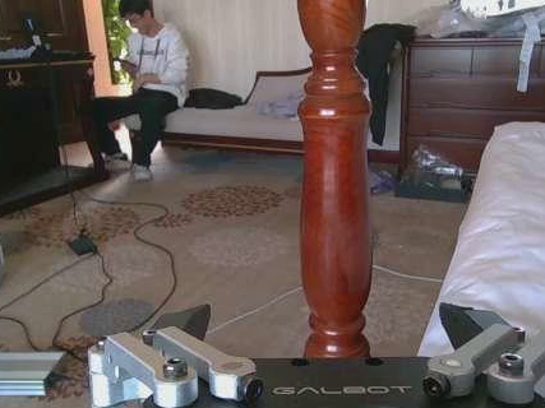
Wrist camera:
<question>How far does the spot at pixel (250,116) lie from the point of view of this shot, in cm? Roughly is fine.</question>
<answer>345 cm</answer>
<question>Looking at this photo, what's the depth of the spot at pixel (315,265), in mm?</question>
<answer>647 mm</answer>
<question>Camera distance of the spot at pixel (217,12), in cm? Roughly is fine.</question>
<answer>393 cm</answer>
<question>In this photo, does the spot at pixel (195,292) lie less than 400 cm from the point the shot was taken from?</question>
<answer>Yes</answer>
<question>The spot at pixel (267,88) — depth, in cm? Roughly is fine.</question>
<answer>379 cm</answer>
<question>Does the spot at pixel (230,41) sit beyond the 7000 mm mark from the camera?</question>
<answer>No</answer>
